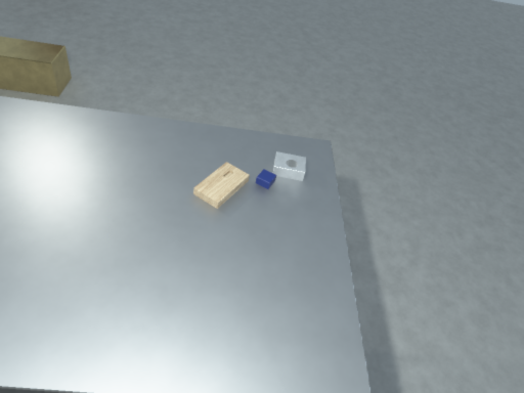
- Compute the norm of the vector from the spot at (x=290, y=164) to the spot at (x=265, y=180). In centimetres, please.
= 9.5
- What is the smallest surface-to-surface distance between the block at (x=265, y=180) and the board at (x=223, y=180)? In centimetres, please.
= 1.6
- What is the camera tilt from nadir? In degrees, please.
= 45
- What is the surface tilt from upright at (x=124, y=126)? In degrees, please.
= 90
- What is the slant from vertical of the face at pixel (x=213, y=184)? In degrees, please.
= 90
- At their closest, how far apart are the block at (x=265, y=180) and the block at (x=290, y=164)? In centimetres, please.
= 1.4
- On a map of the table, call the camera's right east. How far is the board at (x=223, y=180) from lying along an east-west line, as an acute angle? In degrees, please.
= 56
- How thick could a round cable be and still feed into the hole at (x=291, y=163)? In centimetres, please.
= 2.7
